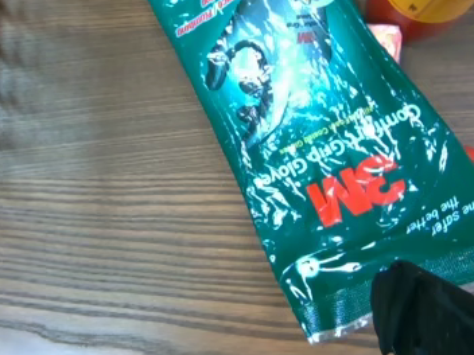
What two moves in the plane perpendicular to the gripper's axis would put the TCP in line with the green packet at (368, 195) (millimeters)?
120 right, then 85 down

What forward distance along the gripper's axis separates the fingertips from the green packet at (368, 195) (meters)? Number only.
0.155

